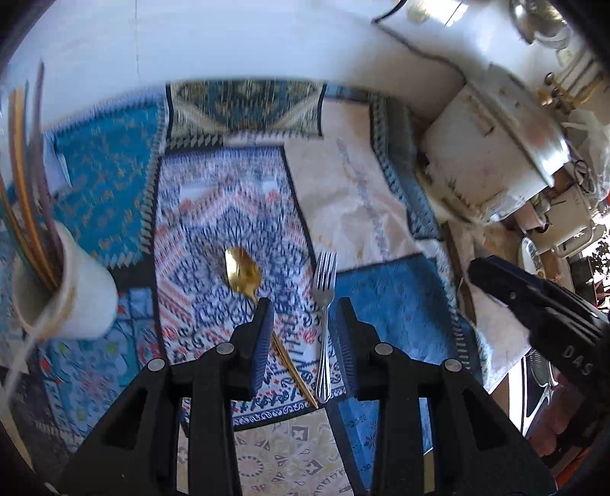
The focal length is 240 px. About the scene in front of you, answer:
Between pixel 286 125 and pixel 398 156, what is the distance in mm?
205

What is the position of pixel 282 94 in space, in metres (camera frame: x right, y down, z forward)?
(-0.036, -0.232, 0.304)

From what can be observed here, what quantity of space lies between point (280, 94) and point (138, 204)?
0.835 feet

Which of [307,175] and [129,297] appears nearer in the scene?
[129,297]

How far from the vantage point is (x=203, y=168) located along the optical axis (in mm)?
261

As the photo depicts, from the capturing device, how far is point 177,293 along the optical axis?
0.659ft

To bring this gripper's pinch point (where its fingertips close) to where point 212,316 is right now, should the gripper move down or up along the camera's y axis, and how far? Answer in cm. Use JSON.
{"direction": "down", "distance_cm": 3.2}

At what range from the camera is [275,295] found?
9.08 inches

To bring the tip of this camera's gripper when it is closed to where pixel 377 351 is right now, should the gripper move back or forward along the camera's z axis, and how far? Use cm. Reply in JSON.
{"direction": "back", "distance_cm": 5.5}

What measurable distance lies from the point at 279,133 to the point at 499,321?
0.488m

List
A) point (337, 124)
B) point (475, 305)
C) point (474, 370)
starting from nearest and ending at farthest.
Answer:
1. point (474, 370)
2. point (475, 305)
3. point (337, 124)

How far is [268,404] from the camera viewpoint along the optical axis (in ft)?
0.608

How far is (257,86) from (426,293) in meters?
0.379

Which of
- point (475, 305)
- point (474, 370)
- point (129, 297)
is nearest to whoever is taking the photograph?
point (129, 297)

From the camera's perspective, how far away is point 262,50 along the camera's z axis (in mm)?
237

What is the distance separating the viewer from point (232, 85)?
0.876 ft

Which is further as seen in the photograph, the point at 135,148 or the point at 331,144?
the point at 331,144

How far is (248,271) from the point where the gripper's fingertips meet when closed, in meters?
0.104

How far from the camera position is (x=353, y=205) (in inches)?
12.11

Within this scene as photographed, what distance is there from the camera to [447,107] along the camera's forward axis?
1.076 feet

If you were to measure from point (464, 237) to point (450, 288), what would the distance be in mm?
101

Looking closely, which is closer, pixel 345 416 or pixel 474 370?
pixel 345 416

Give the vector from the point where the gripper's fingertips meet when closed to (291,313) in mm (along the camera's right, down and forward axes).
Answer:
(-14, 33, 97)

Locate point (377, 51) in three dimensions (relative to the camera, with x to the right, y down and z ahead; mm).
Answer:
(113, -305, 262)

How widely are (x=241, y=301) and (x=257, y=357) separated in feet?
0.474

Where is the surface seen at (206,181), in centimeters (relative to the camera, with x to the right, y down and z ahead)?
(-12.0, -7.8, 25.7)

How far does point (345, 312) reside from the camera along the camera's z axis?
4.10 inches
